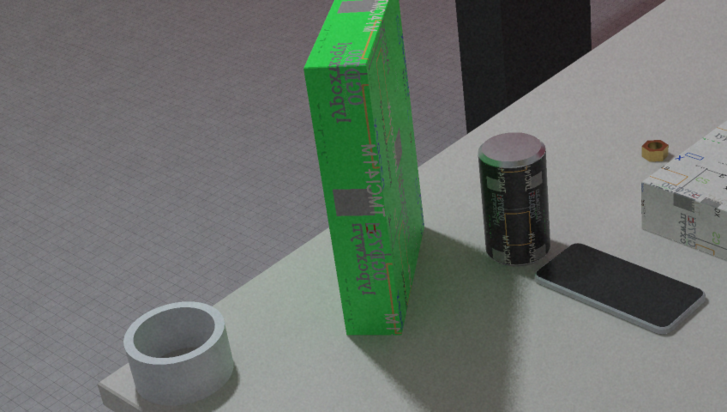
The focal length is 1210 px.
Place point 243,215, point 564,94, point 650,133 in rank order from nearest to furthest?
point 650,133 → point 564,94 → point 243,215

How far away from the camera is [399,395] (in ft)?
3.525

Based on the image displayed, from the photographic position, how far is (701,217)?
3.883ft

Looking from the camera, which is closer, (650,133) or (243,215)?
(650,133)

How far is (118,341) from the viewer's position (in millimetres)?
2455

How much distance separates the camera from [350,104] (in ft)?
3.357

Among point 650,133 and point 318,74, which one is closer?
point 318,74

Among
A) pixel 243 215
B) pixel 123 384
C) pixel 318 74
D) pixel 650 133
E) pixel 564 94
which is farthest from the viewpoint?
pixel 243 215

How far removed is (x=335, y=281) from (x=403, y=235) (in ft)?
0.354

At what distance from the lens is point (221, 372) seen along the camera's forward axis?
1.110 metres

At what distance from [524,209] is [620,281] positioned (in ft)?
0.377

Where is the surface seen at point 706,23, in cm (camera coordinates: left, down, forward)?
(-47.0, -24.9, 165.5)

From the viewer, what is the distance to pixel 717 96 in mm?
1474

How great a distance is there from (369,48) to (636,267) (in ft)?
1.178

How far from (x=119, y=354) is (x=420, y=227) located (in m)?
1.295

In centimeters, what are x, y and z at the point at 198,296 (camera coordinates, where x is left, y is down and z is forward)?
(34.9, 19.1, 255.6)

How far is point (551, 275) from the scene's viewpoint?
46.68 inches

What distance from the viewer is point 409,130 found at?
121.7 centimetres

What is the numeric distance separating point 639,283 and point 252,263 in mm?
1568

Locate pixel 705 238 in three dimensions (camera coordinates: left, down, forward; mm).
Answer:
(-337, 32, 1191)

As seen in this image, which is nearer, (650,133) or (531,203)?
(531,203)

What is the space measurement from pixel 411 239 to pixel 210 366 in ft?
0.822

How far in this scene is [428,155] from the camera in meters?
2.951
